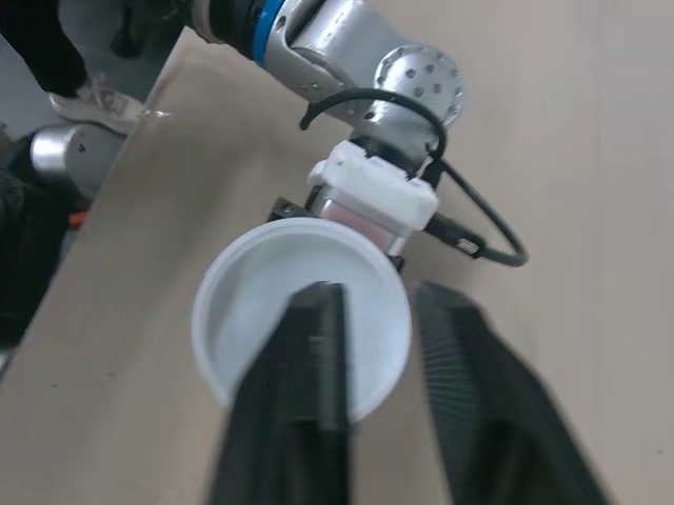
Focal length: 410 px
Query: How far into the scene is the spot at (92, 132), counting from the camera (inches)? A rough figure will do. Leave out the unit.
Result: 15
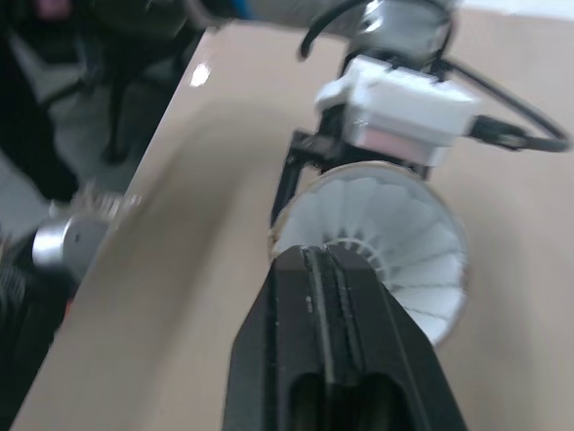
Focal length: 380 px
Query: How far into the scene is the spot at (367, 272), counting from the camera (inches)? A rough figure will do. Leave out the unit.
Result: 3
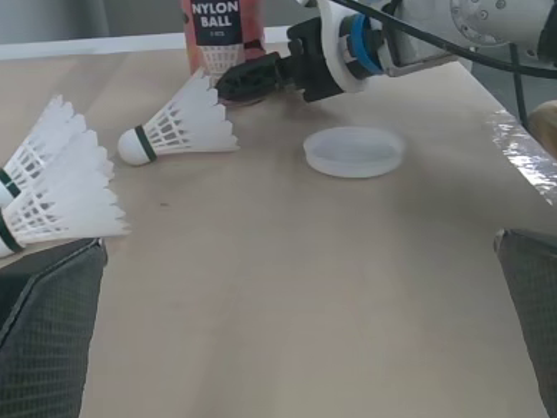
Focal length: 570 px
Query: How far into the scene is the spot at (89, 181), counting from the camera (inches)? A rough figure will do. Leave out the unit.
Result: 13
